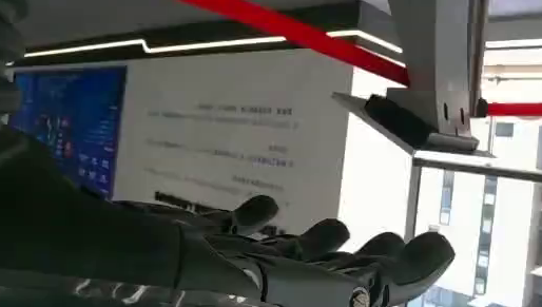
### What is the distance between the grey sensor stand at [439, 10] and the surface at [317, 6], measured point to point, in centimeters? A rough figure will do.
222 cm.

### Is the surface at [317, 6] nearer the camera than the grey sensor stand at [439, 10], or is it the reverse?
The grey sensor stand at [439, 10].

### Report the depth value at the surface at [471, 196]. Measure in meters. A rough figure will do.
3.48 m.

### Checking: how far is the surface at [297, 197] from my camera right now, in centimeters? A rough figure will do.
331 cm.

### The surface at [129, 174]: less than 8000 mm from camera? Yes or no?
Yes.

